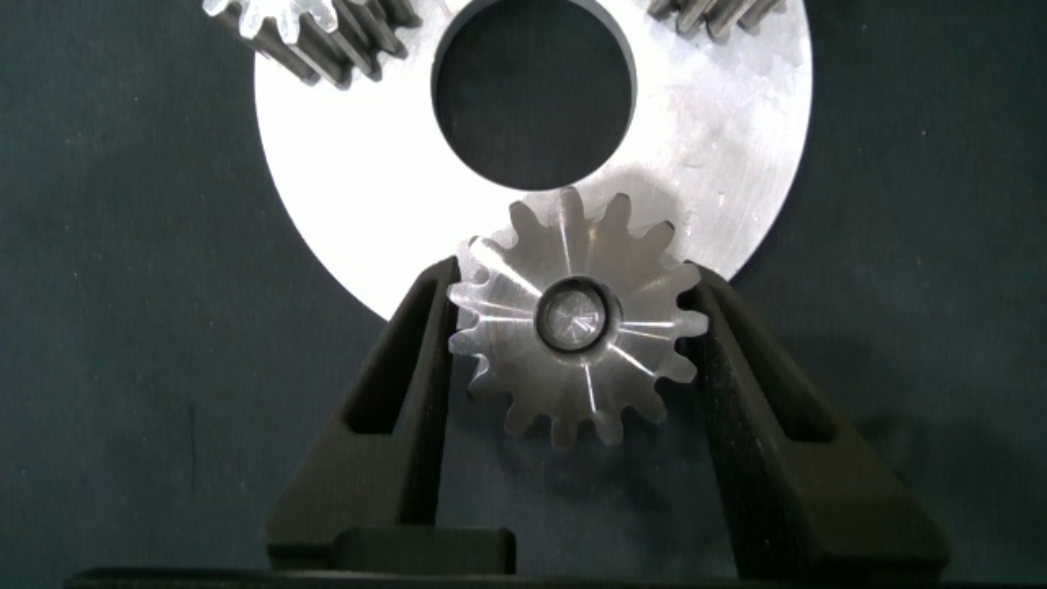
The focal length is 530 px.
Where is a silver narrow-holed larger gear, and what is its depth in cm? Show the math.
Position in the image: (579, 326)
Edges: (573, 188), (580, 420)
Size in pixels = √((580 - 573)² + (420 - 188)²) = 232 px
Actual size ≈ 4.4 cm
Depth = focal length · actual size / size in pixels = 530 · 4.4 / 232 = 10.1 cm
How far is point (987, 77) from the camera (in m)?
0.14
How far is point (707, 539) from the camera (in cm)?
14.5
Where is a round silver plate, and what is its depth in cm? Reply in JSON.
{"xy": [386, 202], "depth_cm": 13.0}
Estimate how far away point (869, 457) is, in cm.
7.5
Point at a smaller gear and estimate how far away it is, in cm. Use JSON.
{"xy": [324, 38], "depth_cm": 11.0}
